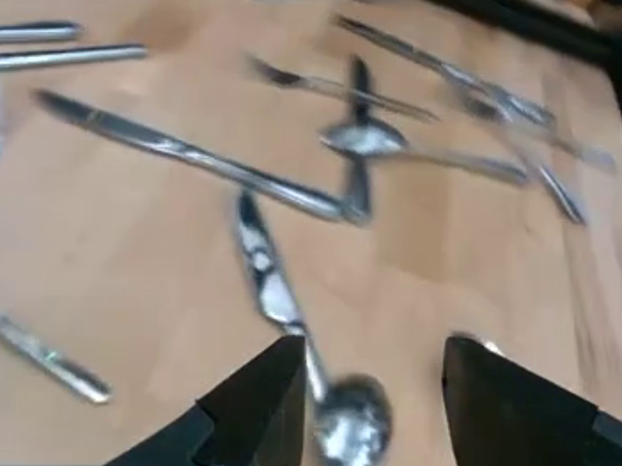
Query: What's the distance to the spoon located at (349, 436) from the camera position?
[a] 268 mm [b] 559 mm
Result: a
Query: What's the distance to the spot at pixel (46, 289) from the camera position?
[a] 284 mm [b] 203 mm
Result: a
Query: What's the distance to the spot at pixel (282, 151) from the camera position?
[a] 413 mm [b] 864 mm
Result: a
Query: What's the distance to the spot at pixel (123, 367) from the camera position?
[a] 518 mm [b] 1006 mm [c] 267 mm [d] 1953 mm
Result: c
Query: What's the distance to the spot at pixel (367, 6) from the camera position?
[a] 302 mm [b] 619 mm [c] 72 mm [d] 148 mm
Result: b
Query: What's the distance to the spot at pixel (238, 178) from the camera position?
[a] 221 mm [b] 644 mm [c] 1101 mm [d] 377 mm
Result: d
